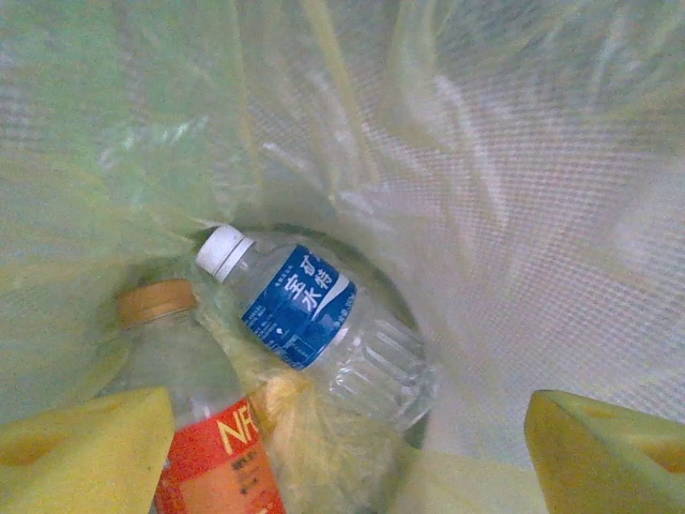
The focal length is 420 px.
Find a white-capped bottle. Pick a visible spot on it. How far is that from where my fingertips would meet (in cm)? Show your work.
Where the fingertips would meet: pixel (348, 409), depth ~ 9.3 cm
White-capped bottle: pixel (319, 320), depth ~ 22.9 cm
Forward = object depth - fingertip depth = 22.9 - 9.3 = 13.6 cm
Right of the fingertips ~ -1.4 cm
Down from the fingertips ~ 0.1 cm
Total distance = sqrt(forward**2 + right**2 + down**2) = sqrt(13.6**2 + (-1.4)**2 + 0.1**2) = 13.7 cm
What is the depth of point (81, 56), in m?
0.085
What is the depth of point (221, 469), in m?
0.196
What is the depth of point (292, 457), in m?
0.266
